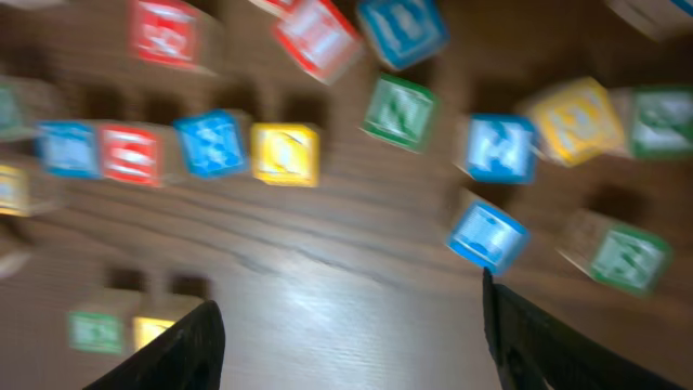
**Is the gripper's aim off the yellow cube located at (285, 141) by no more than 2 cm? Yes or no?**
no

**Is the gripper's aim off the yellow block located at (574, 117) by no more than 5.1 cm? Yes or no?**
no

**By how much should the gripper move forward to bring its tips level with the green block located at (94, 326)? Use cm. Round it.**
9 cm

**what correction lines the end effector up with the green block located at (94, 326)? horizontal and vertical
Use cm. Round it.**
16 cm to the left, 10 cm down

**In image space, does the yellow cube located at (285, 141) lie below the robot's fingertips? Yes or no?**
no

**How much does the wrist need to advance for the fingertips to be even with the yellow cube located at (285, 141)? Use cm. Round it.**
11 cm

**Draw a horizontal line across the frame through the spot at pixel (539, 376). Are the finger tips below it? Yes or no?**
no

